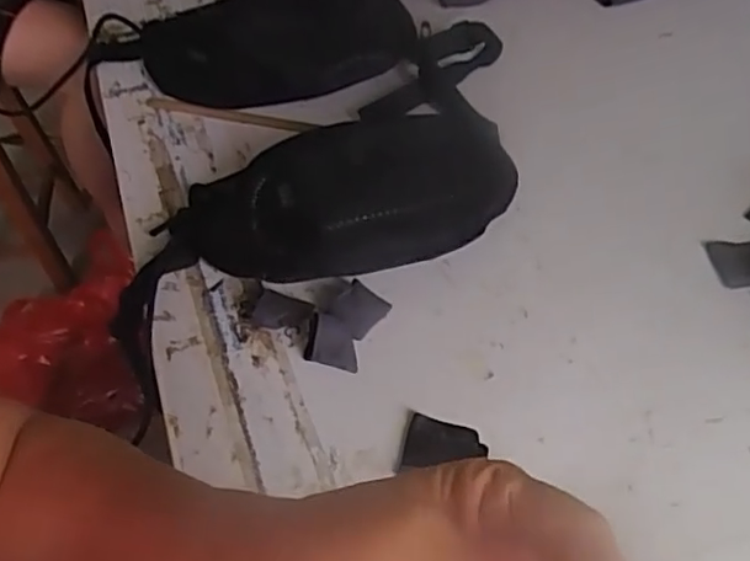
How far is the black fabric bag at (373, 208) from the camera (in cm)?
59.1
